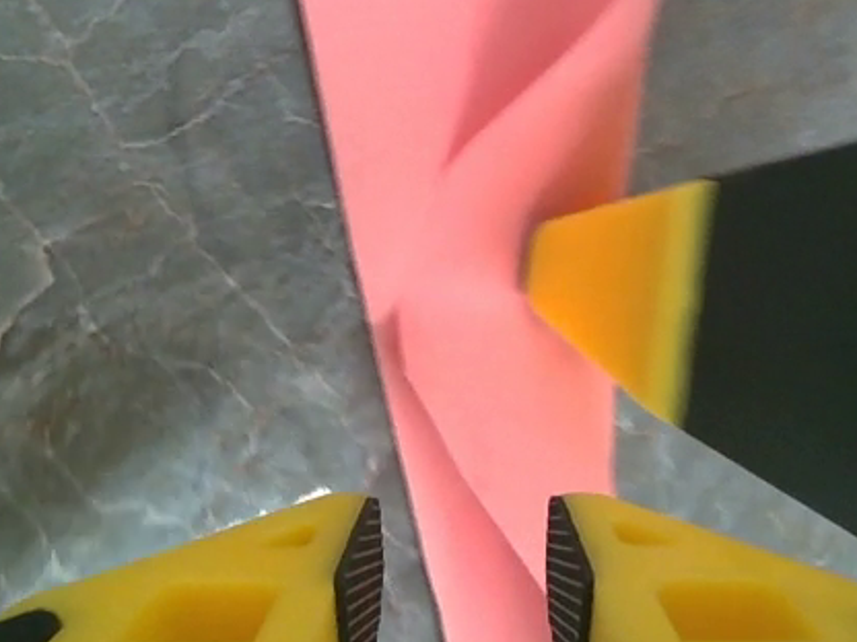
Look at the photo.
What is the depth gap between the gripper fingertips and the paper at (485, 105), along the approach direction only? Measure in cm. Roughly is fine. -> 6
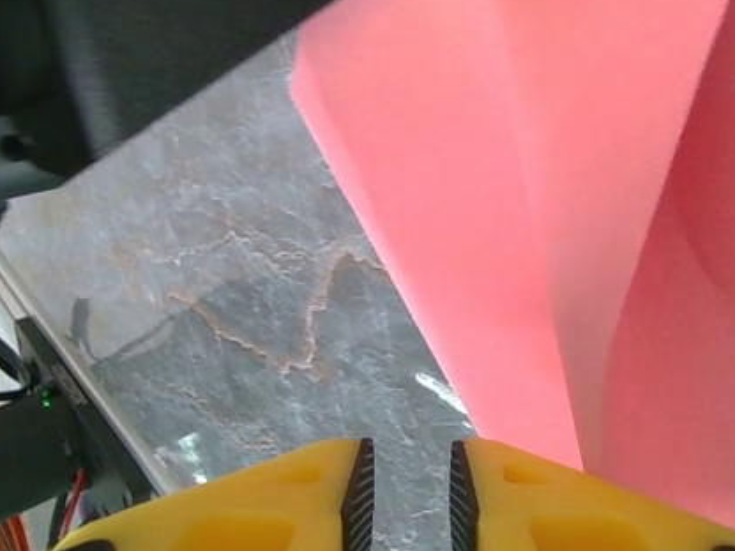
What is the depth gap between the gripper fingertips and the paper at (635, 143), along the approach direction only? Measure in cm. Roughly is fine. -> 2
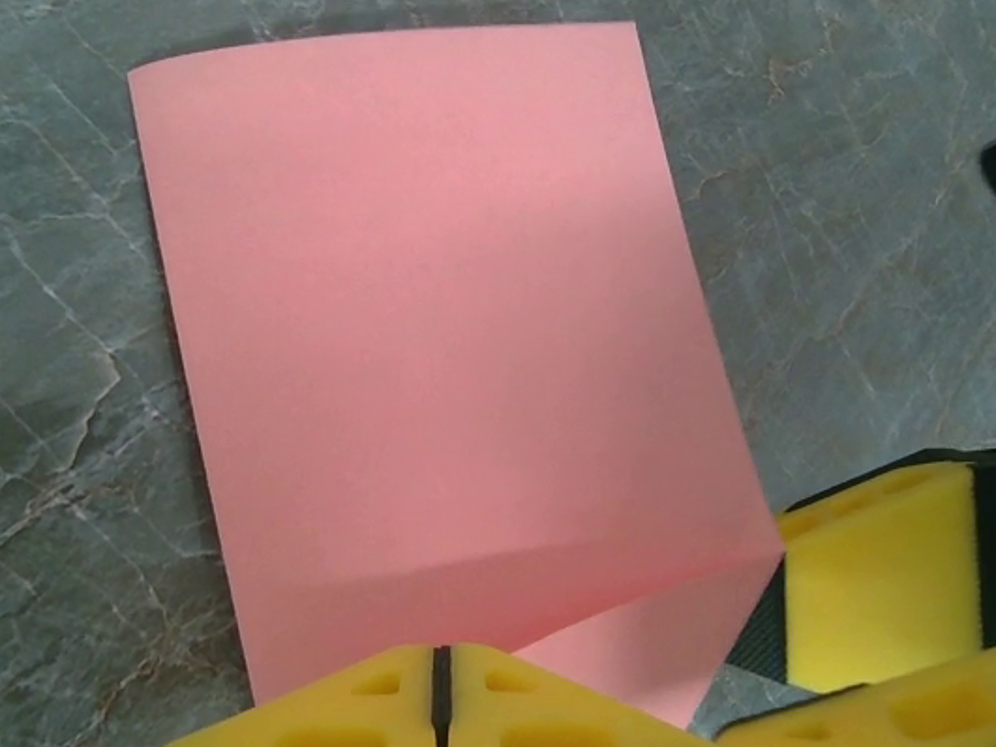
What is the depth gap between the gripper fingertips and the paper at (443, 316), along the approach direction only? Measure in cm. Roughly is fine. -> 6
